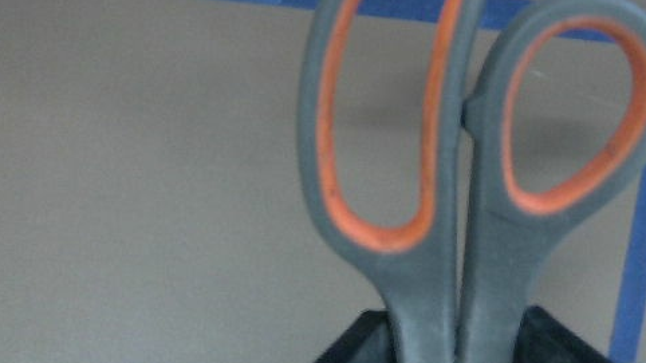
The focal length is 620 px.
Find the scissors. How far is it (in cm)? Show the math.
Location: (452, 351)
Opposite edges: (301, 77), (563, 236)
Span in pixels = sqrt((563 - 301)^2 + (236 - 77)^2) = 306 px
Physical span ≈ 7.0 cm
Distance from the camera = focal length * physical span / span in pixels = 620 * 7.0 / 306 = 14.2 cm
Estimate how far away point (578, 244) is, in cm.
19.4
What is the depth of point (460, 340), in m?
0.136
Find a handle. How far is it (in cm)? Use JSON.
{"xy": [408, 259], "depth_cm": 13.1}
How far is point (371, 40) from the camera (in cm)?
17.9
